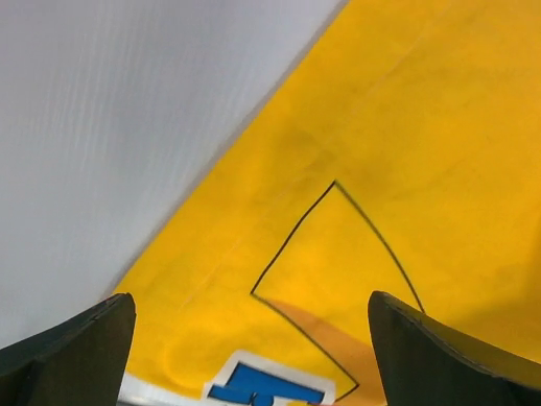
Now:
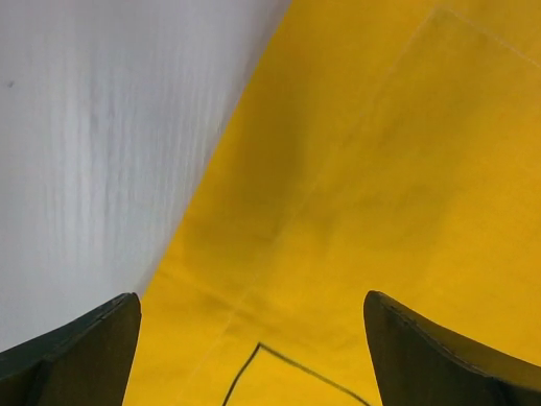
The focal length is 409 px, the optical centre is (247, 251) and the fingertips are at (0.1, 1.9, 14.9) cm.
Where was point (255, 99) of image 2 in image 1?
out of view
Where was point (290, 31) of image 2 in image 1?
out of view
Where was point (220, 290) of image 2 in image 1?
[313, 128]
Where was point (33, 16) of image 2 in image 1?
out of view
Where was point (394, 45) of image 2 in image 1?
out of view
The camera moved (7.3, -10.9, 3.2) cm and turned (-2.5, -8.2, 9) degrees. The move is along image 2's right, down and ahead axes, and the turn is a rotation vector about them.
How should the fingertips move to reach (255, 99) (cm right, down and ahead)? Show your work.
In image 1: out of view, so can't triangulate
Estimated depth ~ 15.6 cm
Right of the camera = (x - centre x) * depth / focal length = (255 - 247) * 15.6 / 409 = 0.3 cm
Down from the camera = (y - centre y) * depth / focal length = (99 - 251) * 15.6 / 409 = -5.8 cm
From the fingertips = (right, down, depth) - fingertips = (0.3, -5.8, 15.6) - (0.1, 1.9, 14.9) = (0.2, -7.7, 0.7) cm
Would closing now pinch that exact spot? no
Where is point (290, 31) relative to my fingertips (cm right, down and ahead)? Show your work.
In image 1: out of view, so can't triangulate
Estimated depth ~ 14.5 cm
Right of the camera = (x - centre x) * depth / focal length = (290 - 247) * 14.5 / 409 = 1.5 cm
Down from the camera = (y - centre y) * depth / focal length = (31 - 251) * 14.5 / 409 = -7.8 cm
From the fingertips = (right, down, depth) - fingertips = (1.5, -7.8, 14.5) - (0.1, 1.9, 14.9) = (1.4, -9.7, -0.4) cm
Would closing now pinch that exact spot? no
